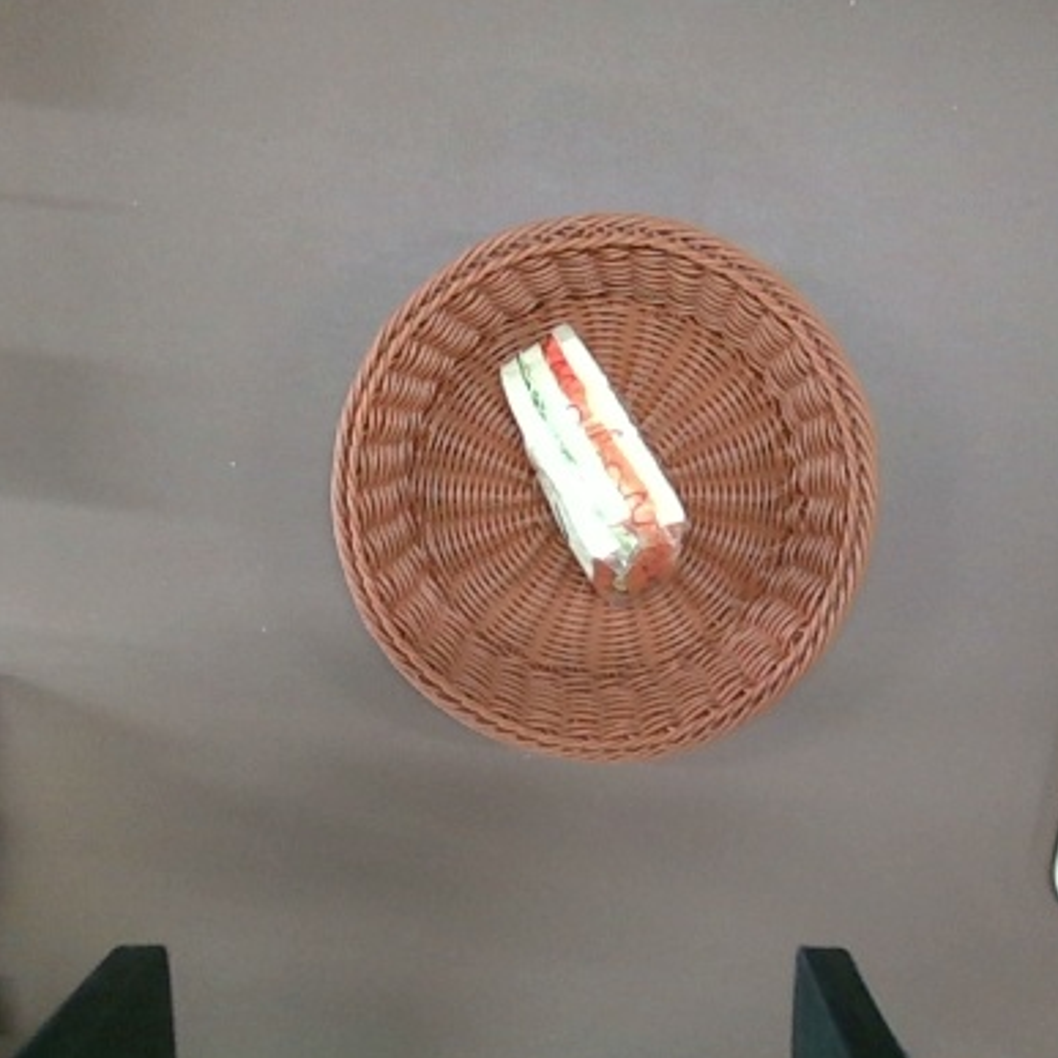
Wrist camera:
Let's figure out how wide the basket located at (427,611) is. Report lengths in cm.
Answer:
29.4 cm
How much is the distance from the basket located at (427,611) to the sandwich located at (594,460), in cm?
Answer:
15.3 cm
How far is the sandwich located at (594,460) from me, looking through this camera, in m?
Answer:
0.519 m
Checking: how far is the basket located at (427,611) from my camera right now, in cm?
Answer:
61.6 cm
